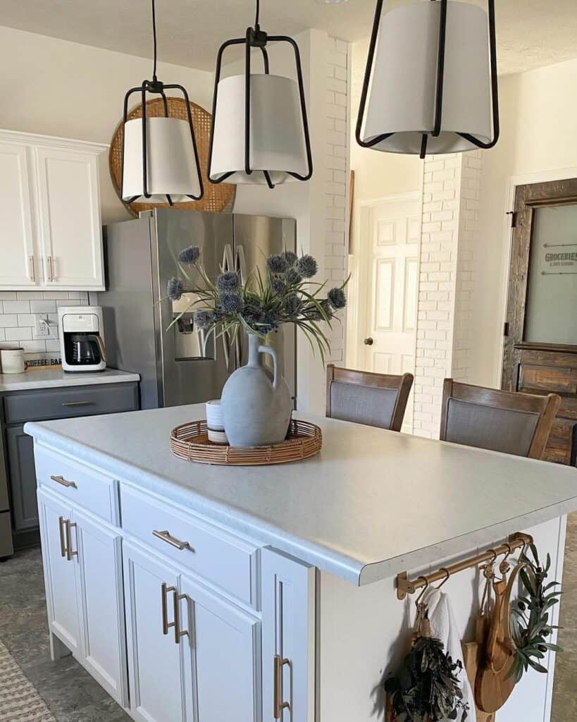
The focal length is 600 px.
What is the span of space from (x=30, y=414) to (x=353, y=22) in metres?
2.81

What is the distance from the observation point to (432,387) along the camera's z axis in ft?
15.9

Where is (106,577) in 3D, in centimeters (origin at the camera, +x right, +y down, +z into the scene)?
(-54, 65, 179)

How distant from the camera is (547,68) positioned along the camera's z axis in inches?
167

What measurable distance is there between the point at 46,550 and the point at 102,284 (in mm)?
1845

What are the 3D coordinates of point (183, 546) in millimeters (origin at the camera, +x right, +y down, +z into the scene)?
(-249, 439, 1418)

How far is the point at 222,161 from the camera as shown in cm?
153

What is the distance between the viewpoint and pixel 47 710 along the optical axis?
199cm

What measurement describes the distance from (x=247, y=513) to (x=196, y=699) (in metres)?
0.59

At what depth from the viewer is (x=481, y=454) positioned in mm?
1716

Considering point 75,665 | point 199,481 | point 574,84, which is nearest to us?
point 199,481

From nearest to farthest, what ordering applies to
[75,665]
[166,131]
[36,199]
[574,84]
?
[166,131], [75,665], [36,199], [574,84]

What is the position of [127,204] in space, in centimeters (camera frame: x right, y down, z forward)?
(-107, -105, 398)

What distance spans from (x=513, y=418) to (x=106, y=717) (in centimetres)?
163

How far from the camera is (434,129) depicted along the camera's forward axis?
1124 millimetres

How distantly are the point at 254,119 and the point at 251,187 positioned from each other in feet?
9.13

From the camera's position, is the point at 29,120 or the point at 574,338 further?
the point at 574,338

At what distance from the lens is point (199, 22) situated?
3.41 metres

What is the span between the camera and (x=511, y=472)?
5.02 ft

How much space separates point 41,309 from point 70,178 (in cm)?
83

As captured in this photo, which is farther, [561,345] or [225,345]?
[561,345]

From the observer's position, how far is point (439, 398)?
479 centimetres
